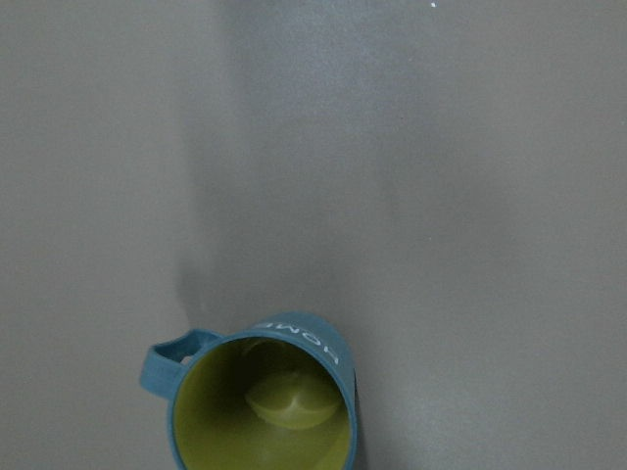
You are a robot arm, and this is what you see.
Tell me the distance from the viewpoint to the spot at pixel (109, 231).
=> approx. 31.0 cm
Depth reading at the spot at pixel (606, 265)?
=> approx. 27.9 cm
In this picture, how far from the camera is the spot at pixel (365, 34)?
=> approx. 29.8 cm
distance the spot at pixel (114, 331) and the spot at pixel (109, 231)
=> approx. 6.8 cm
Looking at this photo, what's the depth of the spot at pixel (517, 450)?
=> approx. 28.0 cm
